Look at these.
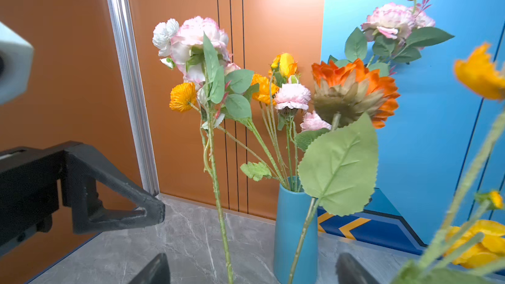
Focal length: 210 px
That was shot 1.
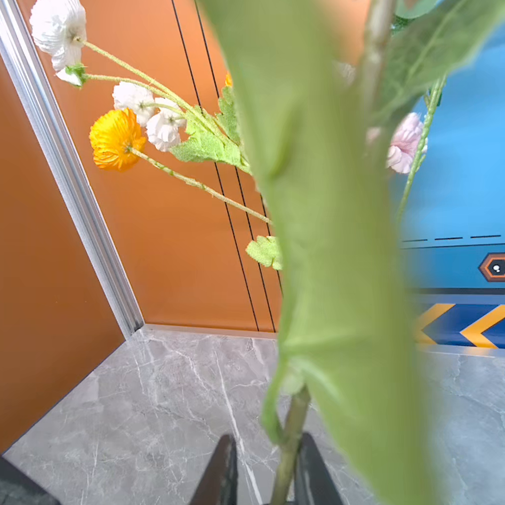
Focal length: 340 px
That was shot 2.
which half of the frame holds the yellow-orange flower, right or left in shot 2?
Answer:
Left
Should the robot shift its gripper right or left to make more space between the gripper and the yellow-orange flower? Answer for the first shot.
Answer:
Left
